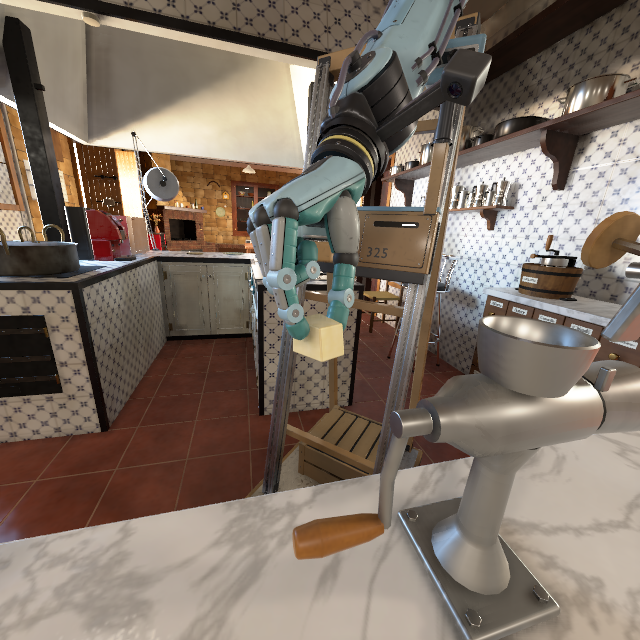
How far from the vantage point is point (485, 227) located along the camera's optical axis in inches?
93.11

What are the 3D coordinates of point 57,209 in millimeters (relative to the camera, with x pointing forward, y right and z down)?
(2097, -1943, -818)

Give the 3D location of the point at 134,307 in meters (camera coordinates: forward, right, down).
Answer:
(2.139, -1.401, -0.094)

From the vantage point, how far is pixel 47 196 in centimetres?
205.9

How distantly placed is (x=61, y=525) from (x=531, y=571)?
1623 mm

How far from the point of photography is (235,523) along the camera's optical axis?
34.9 cm

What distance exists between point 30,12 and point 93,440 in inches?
111.87

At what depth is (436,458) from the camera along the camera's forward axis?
1.60 m

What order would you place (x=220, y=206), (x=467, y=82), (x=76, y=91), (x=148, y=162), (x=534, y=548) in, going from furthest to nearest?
1. (x=220, y=206)
2. (x=148, y=162)
3. (x=76, y=91)
4. (x=534, y=548)
5. (x=467, y=82)

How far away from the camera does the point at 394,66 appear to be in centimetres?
25.3

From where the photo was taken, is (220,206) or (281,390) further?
(220,206)

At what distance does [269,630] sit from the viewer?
0.26 m

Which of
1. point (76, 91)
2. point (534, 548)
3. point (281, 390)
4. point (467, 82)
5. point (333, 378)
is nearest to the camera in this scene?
point (467, 82)

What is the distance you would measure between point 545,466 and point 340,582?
1.280 feet

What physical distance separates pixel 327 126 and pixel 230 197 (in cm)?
1007.8

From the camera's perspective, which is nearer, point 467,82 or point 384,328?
point 467,82

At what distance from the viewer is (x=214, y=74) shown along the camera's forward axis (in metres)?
2.79

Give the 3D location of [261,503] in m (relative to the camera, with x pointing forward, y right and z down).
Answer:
(0.376, -0.078, 0.244)

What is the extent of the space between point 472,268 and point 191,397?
2537 millimetres

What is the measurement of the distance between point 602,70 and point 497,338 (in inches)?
95.29

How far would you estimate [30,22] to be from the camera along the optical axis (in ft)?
6.31

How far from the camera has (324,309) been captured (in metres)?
1.77
